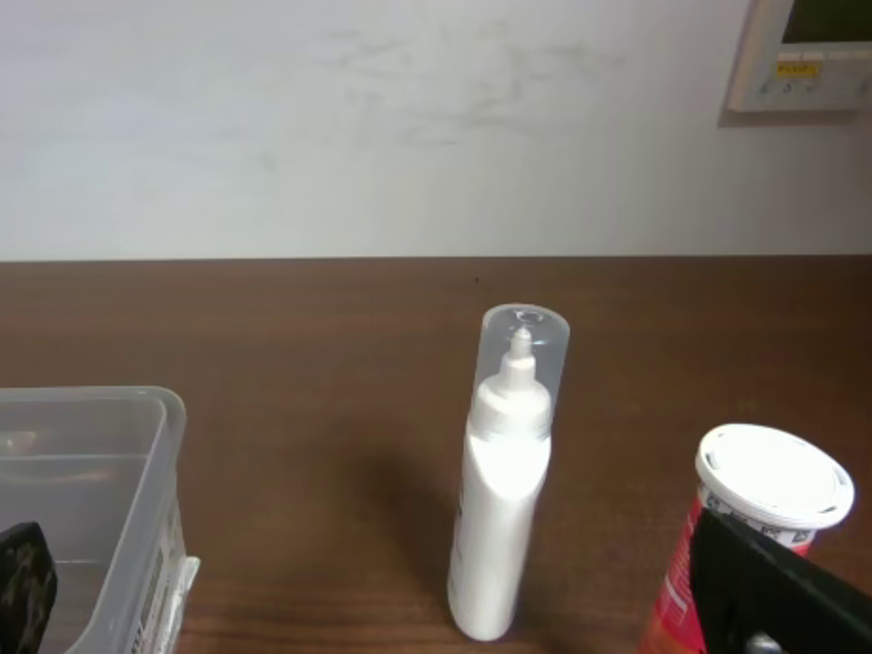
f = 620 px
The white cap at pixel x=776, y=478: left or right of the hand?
Right.
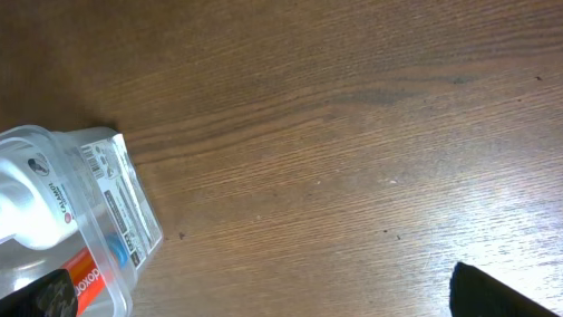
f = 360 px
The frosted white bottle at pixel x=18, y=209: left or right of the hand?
Left.
